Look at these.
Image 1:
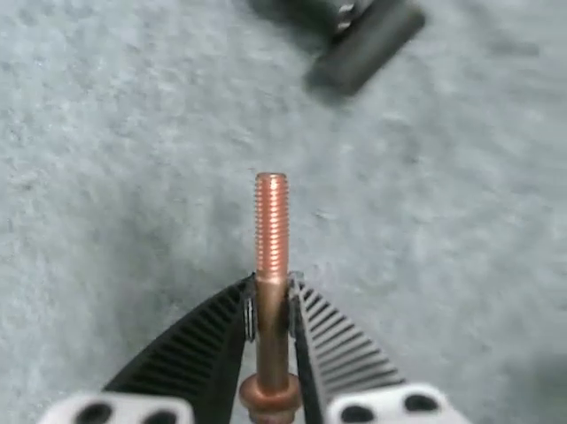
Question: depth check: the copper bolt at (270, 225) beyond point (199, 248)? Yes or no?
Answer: No

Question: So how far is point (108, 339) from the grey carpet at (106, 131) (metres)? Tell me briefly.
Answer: It comes to 0.14 m.

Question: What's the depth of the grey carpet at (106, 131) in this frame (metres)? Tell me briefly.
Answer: Its depth is about 0.19 m.

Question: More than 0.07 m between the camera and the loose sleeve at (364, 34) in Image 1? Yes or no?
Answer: Yes

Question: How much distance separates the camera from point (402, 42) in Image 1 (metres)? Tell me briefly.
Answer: About 0.14 m from the camera.

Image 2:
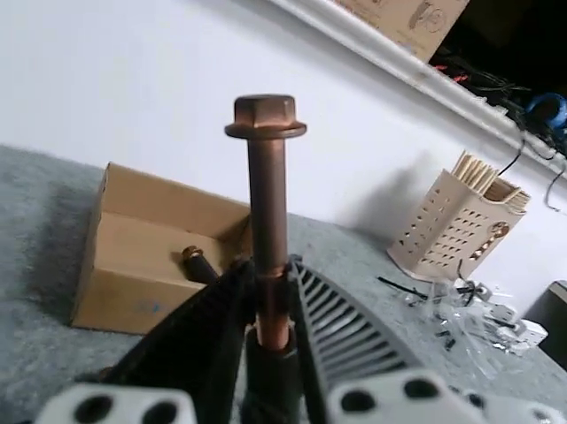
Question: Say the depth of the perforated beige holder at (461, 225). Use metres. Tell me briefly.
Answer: The perforated beige holder at (461, 225) sits about 0.58 m away.

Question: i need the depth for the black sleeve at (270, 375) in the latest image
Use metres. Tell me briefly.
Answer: Depth: 0.13 m.

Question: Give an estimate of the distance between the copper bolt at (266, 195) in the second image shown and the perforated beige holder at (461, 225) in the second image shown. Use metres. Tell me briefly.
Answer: 0.54 m or so.

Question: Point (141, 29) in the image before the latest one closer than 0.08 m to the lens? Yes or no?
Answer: No

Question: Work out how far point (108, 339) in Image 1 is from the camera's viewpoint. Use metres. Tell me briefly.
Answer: Approximately 0.25 m.

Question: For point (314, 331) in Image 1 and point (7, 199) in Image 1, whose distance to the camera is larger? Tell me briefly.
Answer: I think point (7, 199) in Image 1.

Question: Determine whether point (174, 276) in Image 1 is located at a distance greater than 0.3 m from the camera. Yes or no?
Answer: No

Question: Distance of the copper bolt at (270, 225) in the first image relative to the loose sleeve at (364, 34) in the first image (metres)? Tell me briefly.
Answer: I'd say 0.08 m.

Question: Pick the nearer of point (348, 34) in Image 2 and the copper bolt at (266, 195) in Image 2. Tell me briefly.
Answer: The copper bolt at (266, 195) in Image 2 is closer to the camera.

